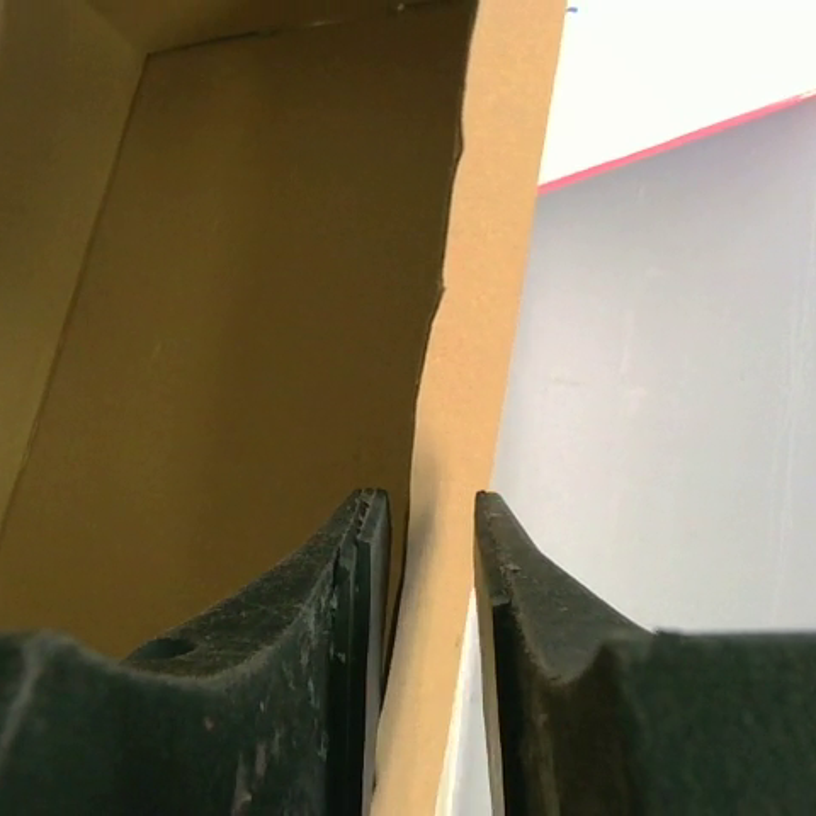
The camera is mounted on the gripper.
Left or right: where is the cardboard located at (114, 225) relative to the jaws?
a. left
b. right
a
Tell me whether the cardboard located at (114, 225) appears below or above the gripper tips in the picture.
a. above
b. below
a
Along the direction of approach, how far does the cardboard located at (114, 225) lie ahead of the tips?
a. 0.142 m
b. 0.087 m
a
